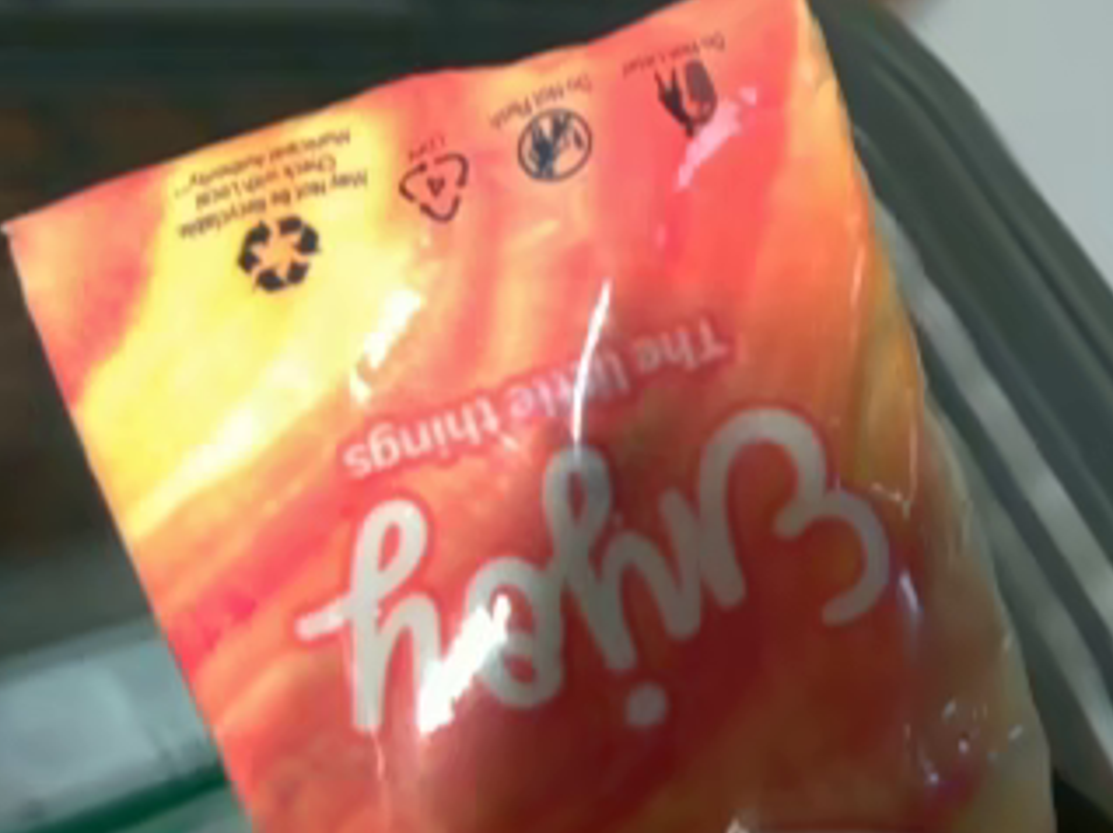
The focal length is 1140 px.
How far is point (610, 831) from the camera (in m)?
0.06
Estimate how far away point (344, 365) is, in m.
0.07
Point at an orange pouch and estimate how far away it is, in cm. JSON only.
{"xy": [477, 334], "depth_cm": 6.8}
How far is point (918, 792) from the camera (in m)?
0.07
